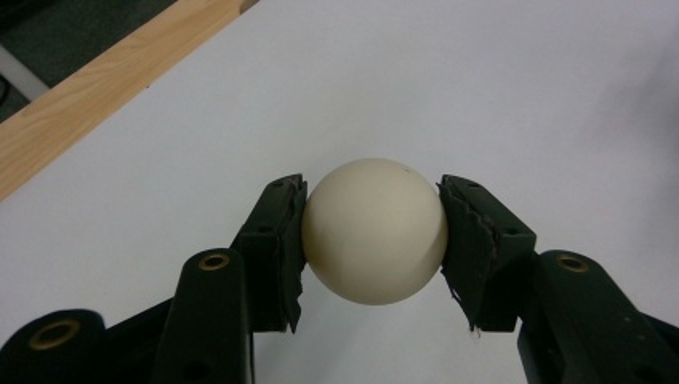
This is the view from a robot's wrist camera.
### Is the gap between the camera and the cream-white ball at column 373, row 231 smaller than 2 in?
No

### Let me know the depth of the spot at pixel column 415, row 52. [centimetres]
30.4 cm

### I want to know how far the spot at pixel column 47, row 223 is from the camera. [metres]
0.237 m

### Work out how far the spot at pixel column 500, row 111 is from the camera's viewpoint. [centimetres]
27.3 cm

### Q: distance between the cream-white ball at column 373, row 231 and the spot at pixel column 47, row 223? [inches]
10.3 in

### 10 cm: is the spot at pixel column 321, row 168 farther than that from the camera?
Yes

